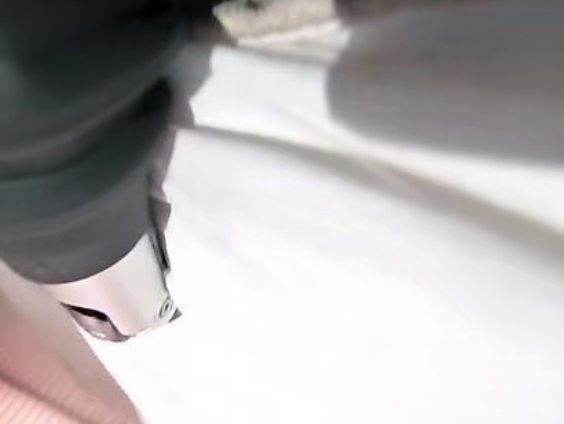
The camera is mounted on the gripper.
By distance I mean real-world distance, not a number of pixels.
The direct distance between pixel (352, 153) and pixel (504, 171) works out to 2.2 cm.
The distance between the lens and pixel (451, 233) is 7.6 cm.
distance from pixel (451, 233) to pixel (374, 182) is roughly 1.5 cm
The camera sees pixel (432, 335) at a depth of 8.5 cm.
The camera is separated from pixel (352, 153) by 7.7 cm.
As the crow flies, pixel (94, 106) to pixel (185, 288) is 5.9 cm.
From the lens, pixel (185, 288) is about 10.5 cm away.
